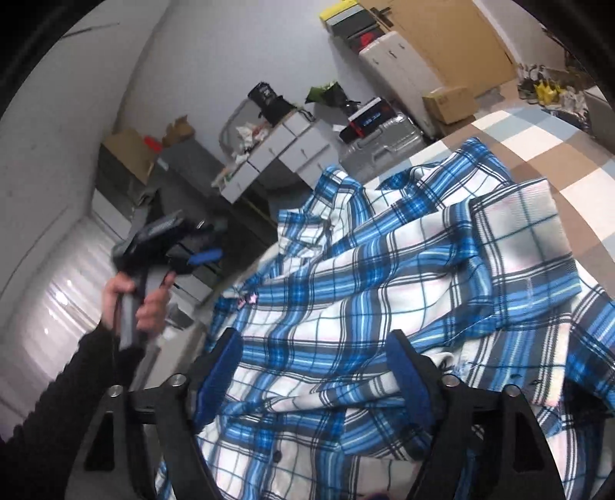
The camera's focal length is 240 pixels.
Work out how far the spot at (147, 239) is from the camera's viewpoint. Report lengths in centimetres. Just the number.

22.5

distance camera the spot at (461, 334)
Report lengths in centimetres. Just the number.

11.1

need distance the spot at (113, 289) to the plaid shirt located at (384, 292)
Report lengths in centimetres. Just the number. It may not be in the frame, in which case answer "can't see it".

30.7

